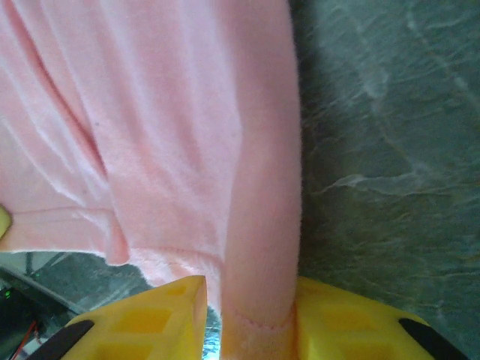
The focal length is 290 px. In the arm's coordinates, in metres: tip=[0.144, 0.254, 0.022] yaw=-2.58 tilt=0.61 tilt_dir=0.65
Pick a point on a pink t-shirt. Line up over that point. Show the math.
Pink t-shirt: pixel (165, 127)
Going straight down, the gripper lands at: (244, 287)
Offset right in the image: about -0.030 m
Offset up in the image: about 0.046 m
Image right, in the arm's axes = (cos(yaw), sin(yaw)) = (cos(-2.58), sin(-2.58)) = (-0.846, -0.533)
Image up, in the arm's axes = (-sin(yaw), cos(yaw)) = (0.533, -0.846)
Move = offset right * image right + offset up * image up = -0.030 * (-0.846, -0.533) + 0.046 * (0.533, -0.846) = (0.050, -0.023) m
Goal = tip + move = (0.144, 0.254) + (0.050, -0.023) = (0.194, 0.231) m
Length of the move = sqrt(0.050^2 + (-0.023)^2) = 0.055 m
Lined up already (within 0.02 m)? 0.055 >= 0.02, so no
